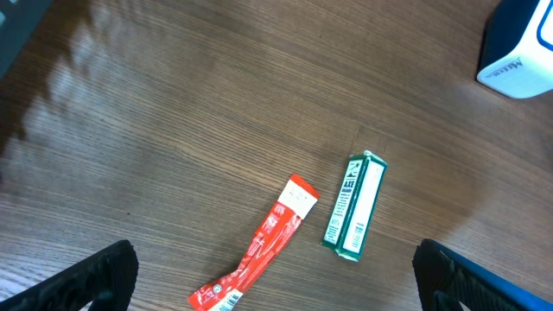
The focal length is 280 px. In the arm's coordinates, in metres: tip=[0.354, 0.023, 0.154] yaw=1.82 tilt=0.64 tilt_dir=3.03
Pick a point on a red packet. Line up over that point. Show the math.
Red packet: at (216, 297)
Where the gripper would land: (227, 217)
Error right in the picture ≈ -0.008 m
Error up in the picture ≈ -0.066 m
Picture right, in the arm's axes = (cos(yaw), sin(yaw)) = (cos(1.82), sin(1.82)) = (-0.247, 0.969)
Picture up, in the arm's axes = (-sin(yaw), cos(yaw)) = (-0.969, -0.247)
Move = error right · picture right + error up · picture up = -0.008 · (-0.247, 0.969) + (-0.066) · (-0.969, -0.247) = (0.066, 0.009) m
New position = tip + move = (0.354, 0.023) + (0.066, 0.009) = (0.420, 0.032) m
Distance to move = √(0.066² + 0.009²) = 0.067 m
Already lined up (within 0.02 m)? 0.067 ≥ 0.02, so no
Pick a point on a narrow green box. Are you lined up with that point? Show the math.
Narrow green box: at (346, 232)
Where the gripper would land: (227, 217)
Error right in the picture ≈ 0.104 m
Error up in the picture ≈ -0.012 m
Picture right, in the arm's axes = (cos(yaw), sin(yaw)) = (cos(1.82), sin(1.82)) = (-0.247, 0.969)
Picture up, in the arm's axes = (-sin(yaw), cos(yaw)) = (-0.969, -0.247)
Move = error right · picture right + error up · picture up = 0.104 · (-0.247, 0.969) + (-0.012) · (-0.969, -0.247) = (-0.014, 0.104) m
New position = tip + move = (0.354, 0.023) + (-0.014, 0.104) = (0.340, 0.127) m
Distance to move = √((-0.014)² + 0.104²) = 0.105 m
Lined up (within 0.02 m)? 0.105 ≥ 0.02, so no
